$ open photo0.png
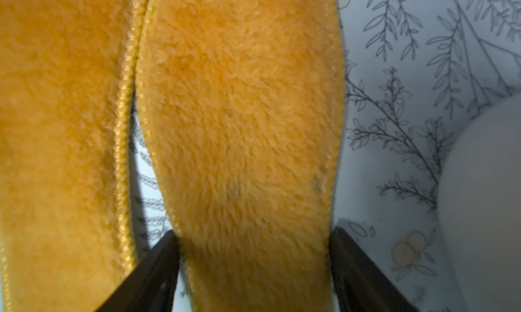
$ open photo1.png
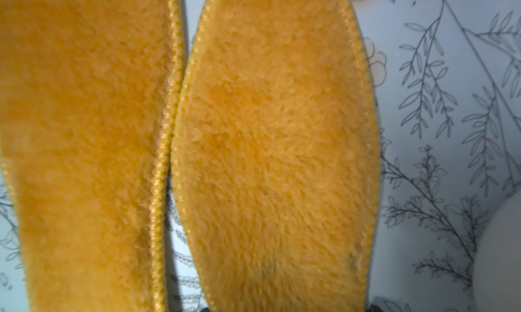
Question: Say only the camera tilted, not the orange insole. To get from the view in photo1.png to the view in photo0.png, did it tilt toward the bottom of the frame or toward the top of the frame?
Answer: Toward the bottom of the frame.

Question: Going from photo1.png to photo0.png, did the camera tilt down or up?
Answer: Down.

